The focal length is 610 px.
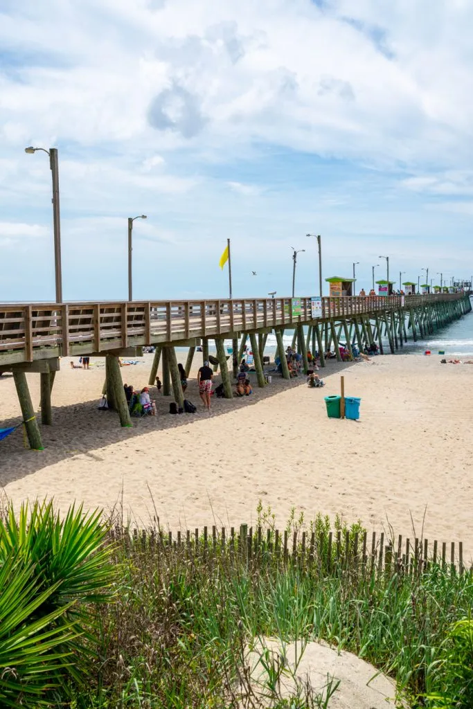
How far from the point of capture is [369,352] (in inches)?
1636

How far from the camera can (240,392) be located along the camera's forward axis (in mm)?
21000

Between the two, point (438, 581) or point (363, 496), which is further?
point (363, 496)

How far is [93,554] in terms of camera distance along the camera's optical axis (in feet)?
15.2

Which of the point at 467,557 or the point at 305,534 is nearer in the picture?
the point at 305,534

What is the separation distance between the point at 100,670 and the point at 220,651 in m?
0.76

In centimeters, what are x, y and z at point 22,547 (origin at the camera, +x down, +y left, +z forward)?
(109, 121, 346)

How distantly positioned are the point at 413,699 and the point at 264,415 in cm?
1356

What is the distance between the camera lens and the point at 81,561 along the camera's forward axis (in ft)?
12.0

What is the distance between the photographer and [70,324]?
13.9 m

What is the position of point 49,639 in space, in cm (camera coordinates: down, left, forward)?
(164, 107, 352)

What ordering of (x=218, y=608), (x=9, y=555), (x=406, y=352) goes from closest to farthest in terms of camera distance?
(x=9, y=555), (x=218, y=608), (x=406, y=352)

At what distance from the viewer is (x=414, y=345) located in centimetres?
5534

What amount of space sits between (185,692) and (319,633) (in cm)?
100

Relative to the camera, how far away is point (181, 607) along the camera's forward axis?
464cm

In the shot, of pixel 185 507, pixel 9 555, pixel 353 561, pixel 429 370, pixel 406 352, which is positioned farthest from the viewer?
pixel 406 352

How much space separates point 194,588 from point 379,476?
23.0ft

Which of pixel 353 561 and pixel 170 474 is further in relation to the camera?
pixel 170 474

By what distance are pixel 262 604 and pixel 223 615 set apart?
333 millimetres

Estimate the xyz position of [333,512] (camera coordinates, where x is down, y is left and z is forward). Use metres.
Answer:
(2.37, -1.46, 9.22)

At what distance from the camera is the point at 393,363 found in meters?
33.5

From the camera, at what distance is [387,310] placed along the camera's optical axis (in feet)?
163

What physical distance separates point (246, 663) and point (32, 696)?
4.15ft
